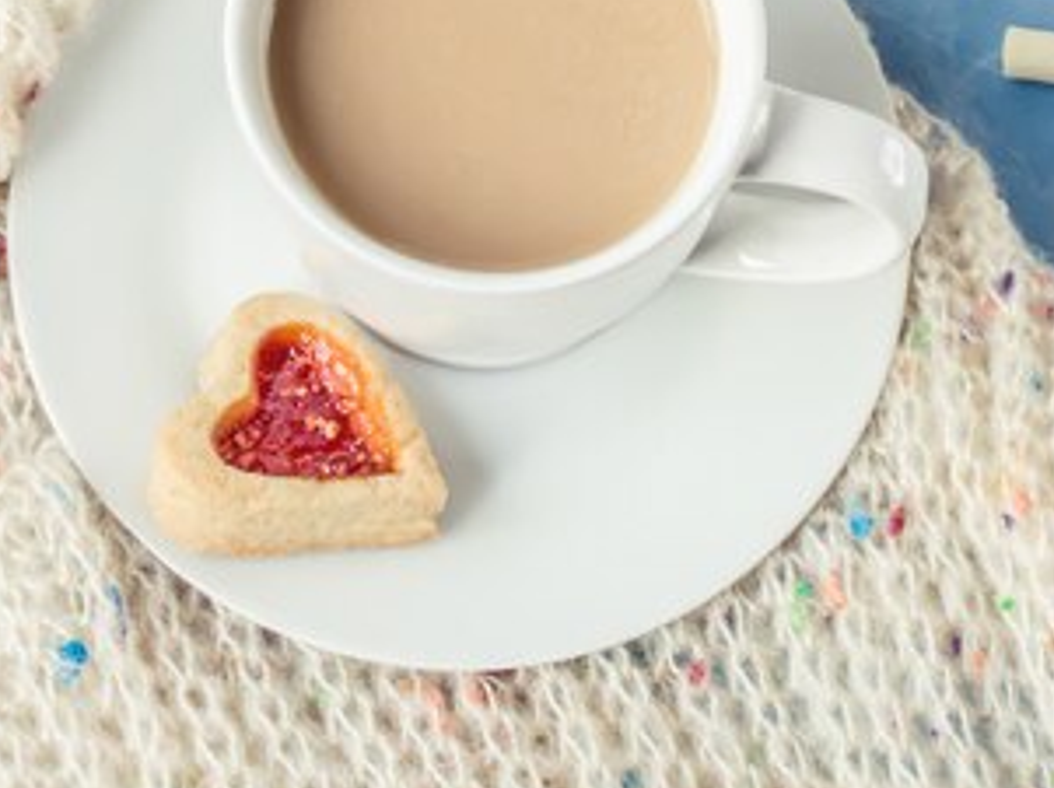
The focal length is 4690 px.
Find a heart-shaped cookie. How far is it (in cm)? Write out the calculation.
Location: (295, 443)
Endpoints: (166, 422), (439, 471)
Size in pixels = sqrt((439 - 166)^2 + (471 - 422)^2) = 277 px
True size ≈ 4.5 cm
Distance from the camera = focal length * true size / size in pixels = 4690 * 4.5 / 277 = 76.2 cm
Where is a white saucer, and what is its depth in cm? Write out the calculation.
Location: (516, 446)
Endpoints: (19, 166), (810, 502)
Size in pixels = sqrt((810 - 19)^2 + (502 - 166)^2) = 859 px
True size ≈ 14.2 cm
Distance from the camera = focal length * true size / size in pixels = 4690 * 14.2 / 859 = 77.5 cm
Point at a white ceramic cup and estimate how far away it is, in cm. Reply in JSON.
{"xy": [730, 155], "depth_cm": 72.6}
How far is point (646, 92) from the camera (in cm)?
74.6
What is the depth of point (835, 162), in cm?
73.1
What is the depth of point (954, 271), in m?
0.81
